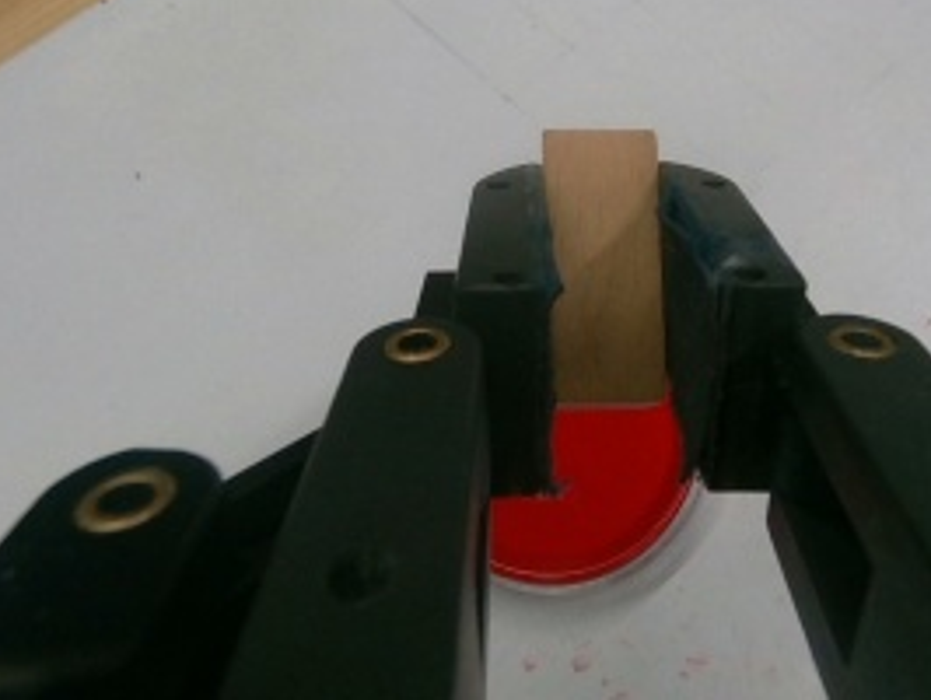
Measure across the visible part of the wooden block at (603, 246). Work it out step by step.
True span: about 3.8 cm
Edges: (599, 132), (610, 402)
Span in the image = sqrt((610 - 599)^2 + (402 - 132)^2) = 270 px
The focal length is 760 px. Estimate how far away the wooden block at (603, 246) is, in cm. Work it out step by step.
Depth = focal length * true span / span in the image = 760 * 3.8 / 270 = 10.7 cm
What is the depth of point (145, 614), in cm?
5.1
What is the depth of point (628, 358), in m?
0.104
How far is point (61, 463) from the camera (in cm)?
22.0
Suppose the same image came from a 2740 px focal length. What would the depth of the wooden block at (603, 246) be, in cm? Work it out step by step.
Depth = focal length * true span / span in the image = 2740 * 3.8 / 270 = 38.6 cm
